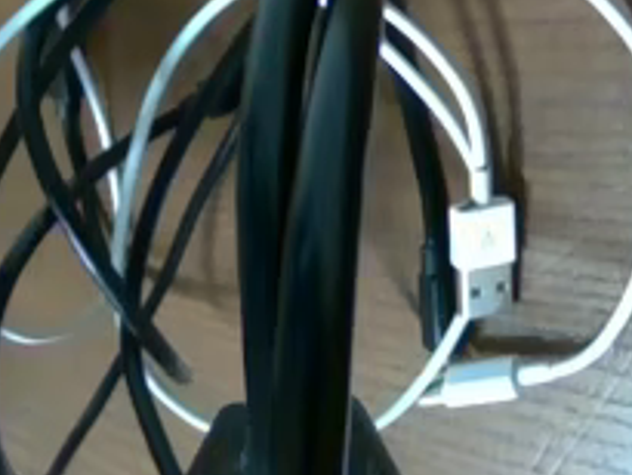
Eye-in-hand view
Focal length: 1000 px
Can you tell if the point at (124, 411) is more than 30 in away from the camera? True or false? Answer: False
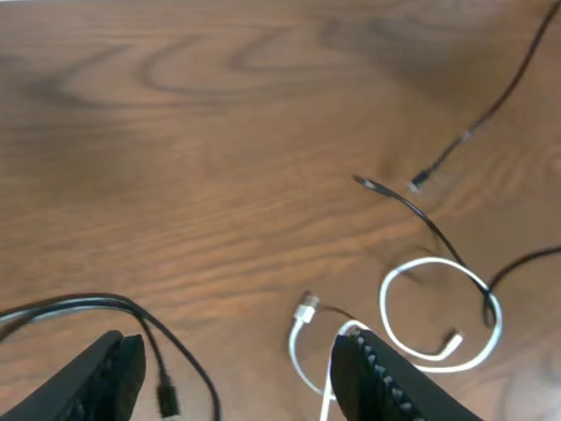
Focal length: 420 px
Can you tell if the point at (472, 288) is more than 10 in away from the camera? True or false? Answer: True
